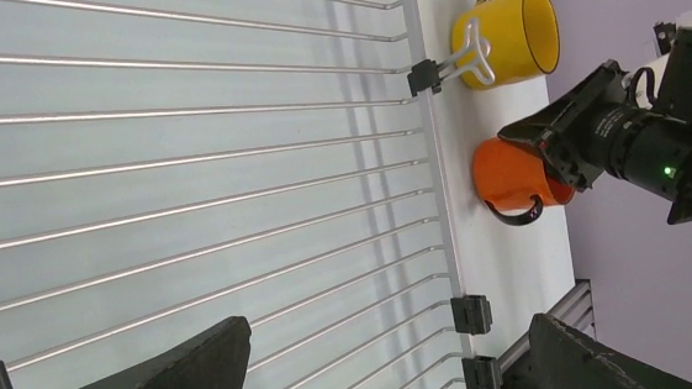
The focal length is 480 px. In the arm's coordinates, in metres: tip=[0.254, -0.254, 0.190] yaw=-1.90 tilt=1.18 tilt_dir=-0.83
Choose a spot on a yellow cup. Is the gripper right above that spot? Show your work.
Yellow cup: at (514, 30)
Going straight down, the gripper lands at: (147, 315)
Offset right in the picture ≈ 0.294 m
Offset up in the picture ≈ 0.260 m
Picture right, in the arm's axes = (cos(yaw), sin(yaw)) = (cos(-1.90), sin(-1.90)) = (-0.323, -0.946)
Picture up, in the arm's axes = (-sin(yaw), cos(yaw)) = (0.946, -0.323)
Move = offset right × picture right + offset up × picture up = 0.294 × (-0.323, -0.946) + 0.260 × (0.946, -0.323) = (0.151, -0.362) m
Target = tip + move = (0.254, -0.254) + (0.151, -0.362) = (0.405, -0.616) m
Length of the move = √(0.151² + (-0.362)²) = 0.392 m
Lined up (within 0.02 m)? 0.392 ≥ 0.02, so no
